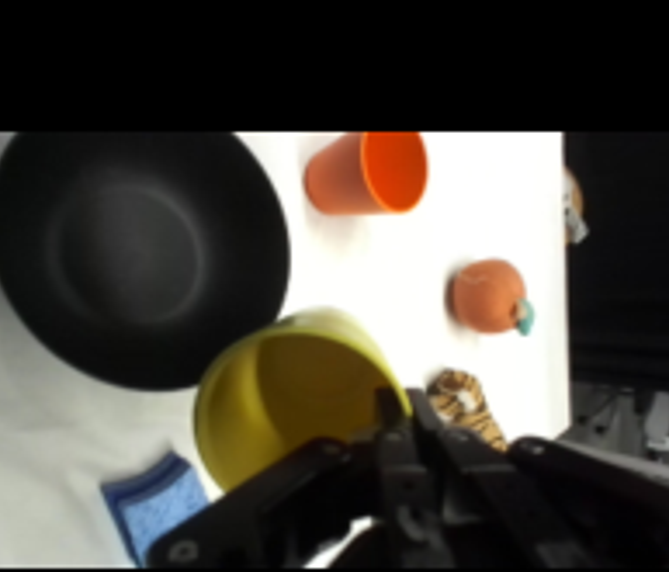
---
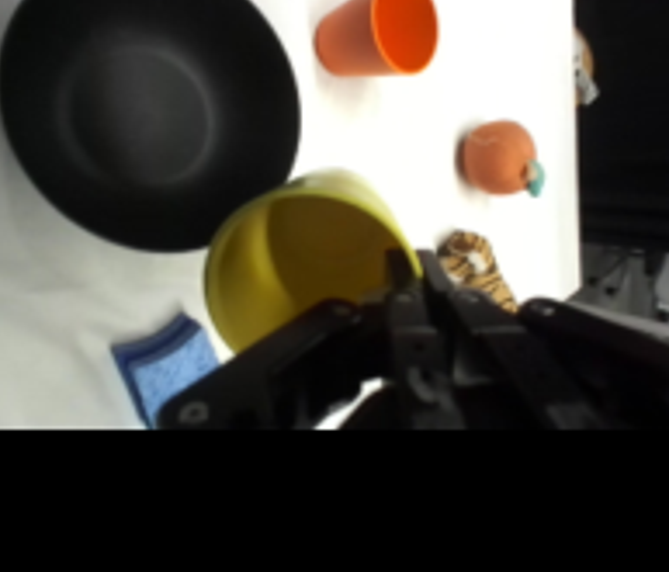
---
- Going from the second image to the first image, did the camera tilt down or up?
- up
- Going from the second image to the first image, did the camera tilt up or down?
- up
